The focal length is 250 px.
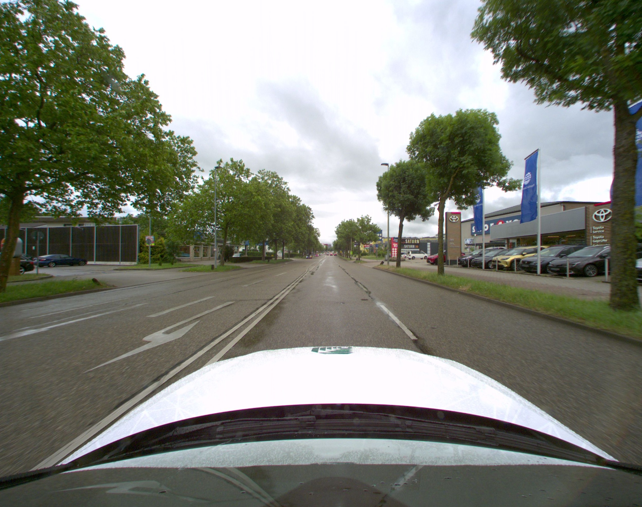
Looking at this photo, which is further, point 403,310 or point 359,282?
point 359,282

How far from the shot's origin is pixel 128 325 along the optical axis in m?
5.78

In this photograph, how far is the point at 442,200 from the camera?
12504mm

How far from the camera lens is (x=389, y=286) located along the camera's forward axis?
11028mm

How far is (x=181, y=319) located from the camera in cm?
615

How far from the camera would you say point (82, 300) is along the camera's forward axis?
31.4 ft

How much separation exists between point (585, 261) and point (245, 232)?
121 feet

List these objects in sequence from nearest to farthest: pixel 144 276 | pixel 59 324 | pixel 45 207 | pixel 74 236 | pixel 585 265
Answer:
pixel 59 324
pixel 585 265
pixel 45 207
pixel 144 276
pixel 74 236

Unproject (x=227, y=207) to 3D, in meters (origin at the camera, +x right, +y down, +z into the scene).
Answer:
(-9.78, -4.78, 26.48)

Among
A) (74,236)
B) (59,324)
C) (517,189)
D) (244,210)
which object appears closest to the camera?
(59,324)

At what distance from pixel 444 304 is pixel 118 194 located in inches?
687

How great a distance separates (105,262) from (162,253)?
6.89 m

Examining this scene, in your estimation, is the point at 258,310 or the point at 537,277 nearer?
the point at 258,310

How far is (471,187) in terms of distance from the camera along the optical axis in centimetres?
1205

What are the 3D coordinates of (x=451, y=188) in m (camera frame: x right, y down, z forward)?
(6.67, -3.28, 12.41)

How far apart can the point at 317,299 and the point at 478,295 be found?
5.28 m

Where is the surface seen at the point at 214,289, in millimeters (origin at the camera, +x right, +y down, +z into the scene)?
(-4902, 1667, 11705)

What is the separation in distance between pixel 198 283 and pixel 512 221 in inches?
1142

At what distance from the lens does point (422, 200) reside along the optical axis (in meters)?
17.0

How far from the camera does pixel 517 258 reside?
14954 millimetres

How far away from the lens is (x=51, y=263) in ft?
92.0

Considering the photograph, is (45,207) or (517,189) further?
(45,207)

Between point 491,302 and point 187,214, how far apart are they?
90.3ft
